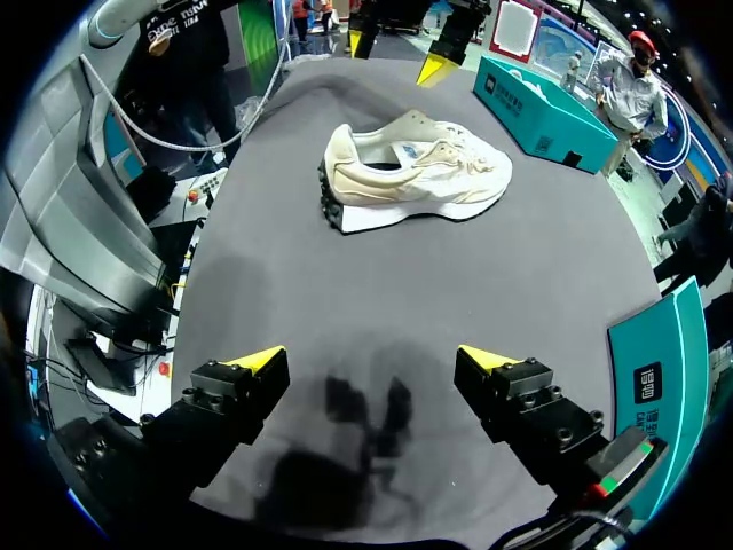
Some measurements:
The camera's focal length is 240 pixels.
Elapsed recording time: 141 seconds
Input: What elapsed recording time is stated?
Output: The stated elapsed recording time is 141 seconds.
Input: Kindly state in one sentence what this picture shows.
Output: The picture shows a wide-angle view of robotic grippers over a grey table holding a light-coloured sneaker and teal boxes, with people in the background.
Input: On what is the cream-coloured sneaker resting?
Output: On the grey tabletop.
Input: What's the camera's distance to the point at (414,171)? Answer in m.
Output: about 0.240 m
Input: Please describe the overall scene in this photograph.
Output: A cream and white sneaker rests on a grey table, with black, yellow-tipped grippers around it and teal boxes on the right side. Several people stand in the background of what appears to be a large indoor venue. The wide-angle view has dark, curved edges.
